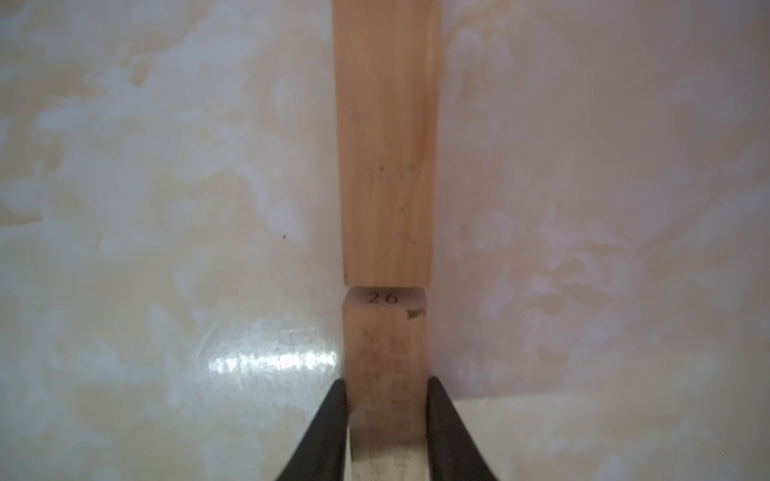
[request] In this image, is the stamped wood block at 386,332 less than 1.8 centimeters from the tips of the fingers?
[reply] Nope
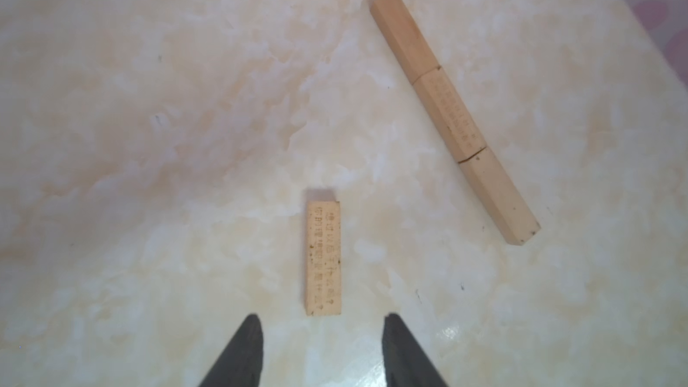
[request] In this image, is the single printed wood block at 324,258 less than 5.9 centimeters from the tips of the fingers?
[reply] Nope
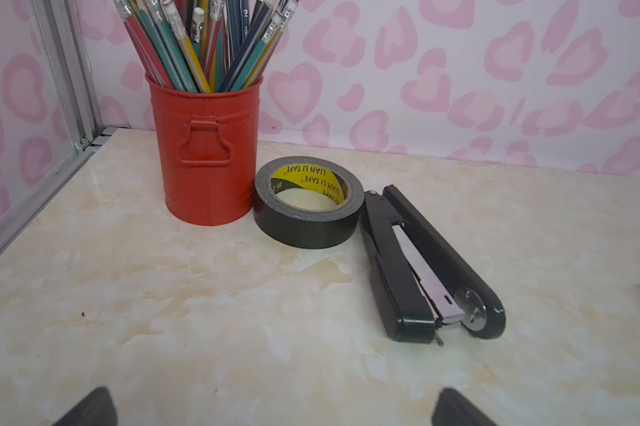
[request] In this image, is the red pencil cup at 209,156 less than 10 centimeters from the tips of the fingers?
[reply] Nope
